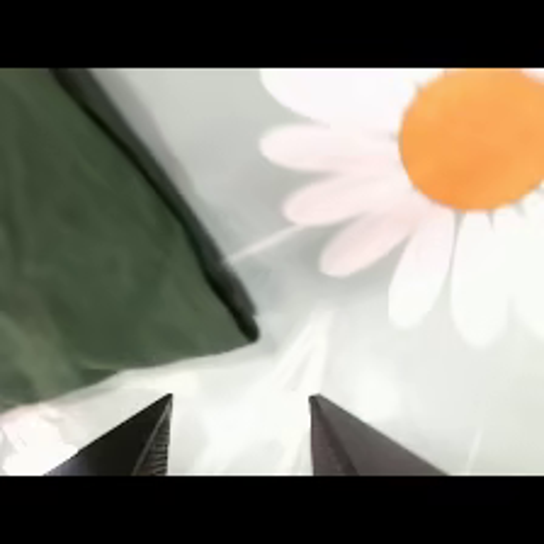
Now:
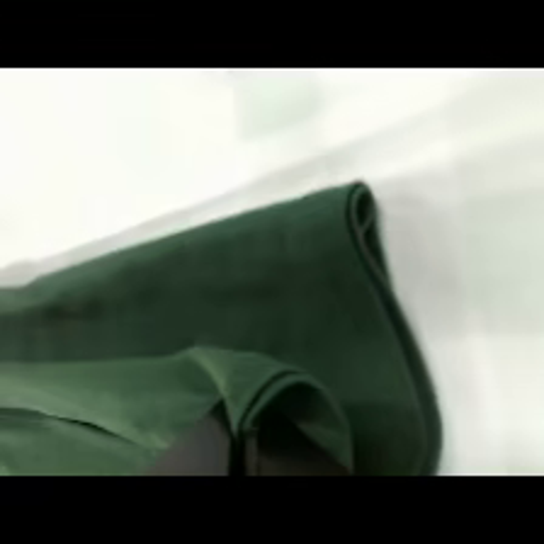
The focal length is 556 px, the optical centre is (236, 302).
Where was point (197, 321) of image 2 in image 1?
out of view
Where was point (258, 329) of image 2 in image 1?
out of view
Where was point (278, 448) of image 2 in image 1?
on the gripper
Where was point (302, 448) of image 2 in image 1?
on the gripper
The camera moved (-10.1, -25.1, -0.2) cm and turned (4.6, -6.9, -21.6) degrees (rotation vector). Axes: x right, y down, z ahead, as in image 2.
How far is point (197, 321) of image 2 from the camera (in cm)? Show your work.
In image 1: out of view, so can't triangulate
Estimated depth ≈ 23.9 cm
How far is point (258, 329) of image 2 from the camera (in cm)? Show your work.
In image 1: out of view, so can't triangulate
Estimated depth ≈ 22.1 cm
